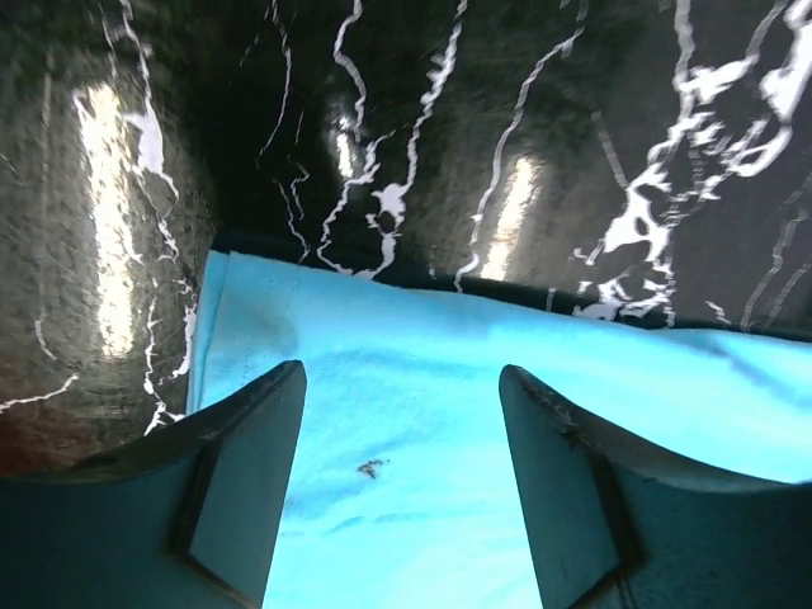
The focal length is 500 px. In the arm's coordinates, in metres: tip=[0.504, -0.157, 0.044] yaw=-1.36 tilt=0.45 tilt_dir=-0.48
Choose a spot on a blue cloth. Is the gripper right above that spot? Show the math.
Blue cloth: at (404, 364)
Going straight down, the gripper lands at: (384, 338)
Gap right in the image ≈ 0.007 m
Gap up in the image ≈ -0.013 m
Image right, in the arm's axes = (cos(yaw), sin(yaw)) = (cos(-1.36), sin(-1.36)) = (0.209, -0.978)
Image up, in the arm's axes = (-sin(yaw), cos(yaw)) = (0.978, 0.209)
Move = gap right × image right + gap up × image up = 0.007 × (0.209, -0.978) + (-0.013) × (0.978, 0.209) = (-0.011, -0.010) m
New position = tip + move = (0.504, -0.157) + (-0.011, -0.010) = (0.493, -0.167) m
Distance to move = √((-0.011)² + (-0.010)²) = 0.015 m
Lined up (within 0.02 m)? 0.015 < 0.02, so yes
